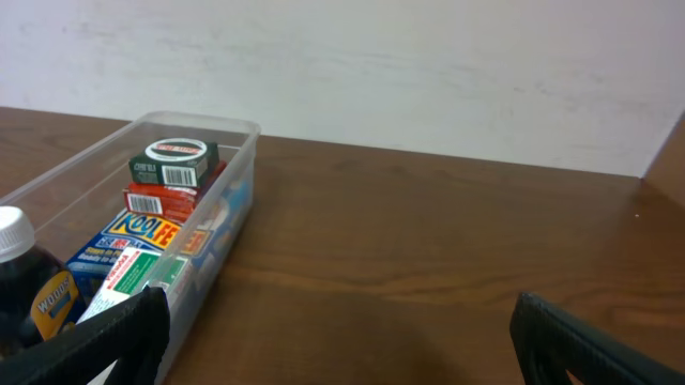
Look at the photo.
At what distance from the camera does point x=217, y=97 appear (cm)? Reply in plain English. The distance from the camera to point x=217, y=97 is 58.2 cm.
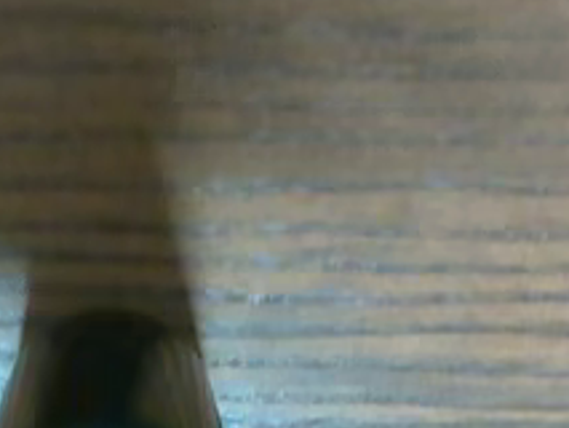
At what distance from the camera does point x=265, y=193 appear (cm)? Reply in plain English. The distance from the camera to point x=265, y=193 is 14.8 cm.
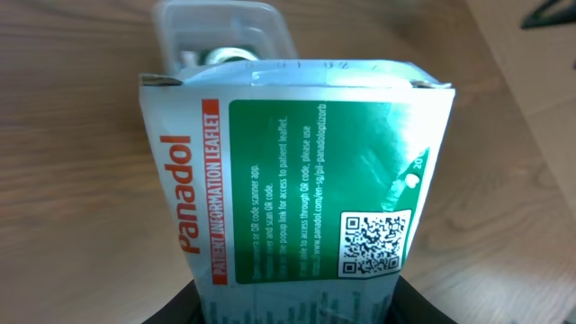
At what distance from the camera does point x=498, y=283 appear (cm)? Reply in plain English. The distance from the camera to point x=498, y=283 is 49.8 cm.
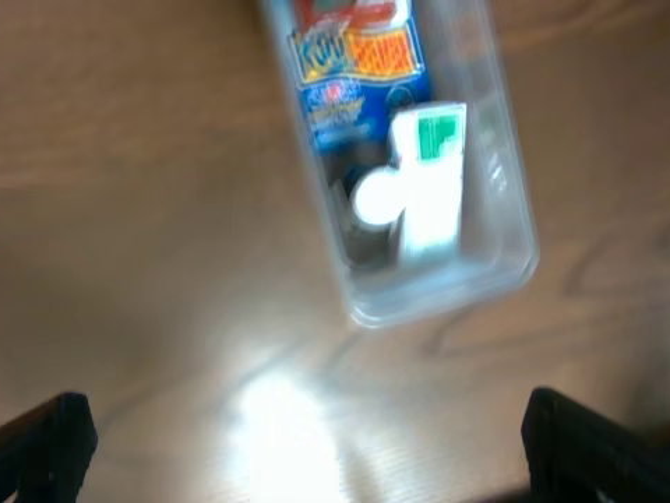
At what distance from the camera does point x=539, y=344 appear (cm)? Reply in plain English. The distance from the camera to point x=539, y=344 is 42.3 cm.
